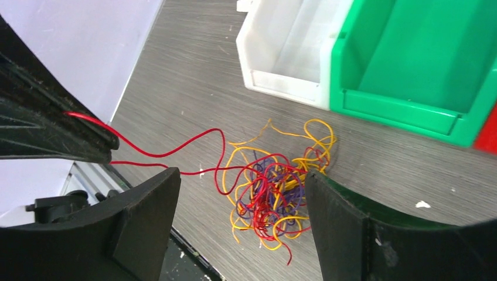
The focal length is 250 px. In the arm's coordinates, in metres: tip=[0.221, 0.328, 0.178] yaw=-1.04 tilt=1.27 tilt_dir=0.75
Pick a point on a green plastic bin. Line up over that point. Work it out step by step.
Green plastic bin: at (415, 51)
Spot straight below the gripper: (326, 199)
Error right in the picture ~ 0.110 m
Error up in the picture ~ 0.143 m
Picture right, in the arm's axes = (cos(yaw), sin(yaw)) = (cos(-1.04), sin(-1.04)) = (0.506, -0.862)
Picture up, in the arm's axes = (-sin(yaw), cos(yaw)) = (0.862, 0.506)
Move = error right * picture right + error up * picture up = 0.110 * (0.506, -0.862) + 0.143 * (0.862, 0.506) = (0.179, -0.022) m
Goal = tip + move = (0.221, 0.328) + (0.179, -0.022) = (0.400, 0.306) m
Distance to move = sqrt(0.179**2 + (-0.022)**2) = 0.180 m
Lined up before the move (within 0.02 m)? 0.180 >= 0.02, so no
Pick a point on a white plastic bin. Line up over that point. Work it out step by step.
White plastic bin: at (290, 27)
Spot straight below the gripper: (326, 199)
Error right in the picture ~ -0.021 m
Error up in the picture ~ 0.237 m
Picture right, in the arm's axes = (cos(yaw), sin(yaw)) = (cos(-1.04), sin(-1.04)) = (0.506, -0.862)
Picture up, in the arm's axes = (-sin(yaw), cos(yaw)) = (0.862, 0.506)
Move = error right * picture right + error up * picture up = -0.021 * (0.506, -0.862) + 0.237 * (0.862, 0.506) = (0.194, 0.138) m
Goal = tip + move = (0.221, 0.328) + (0.194, 0.138) = (0.415, 0.466) m
Distance to move = sqrt(0.194**2 + 0.138**2) = 0.238 m
Lined up before the move (within 0.02 m)? 0.238 >= 0.02, so no
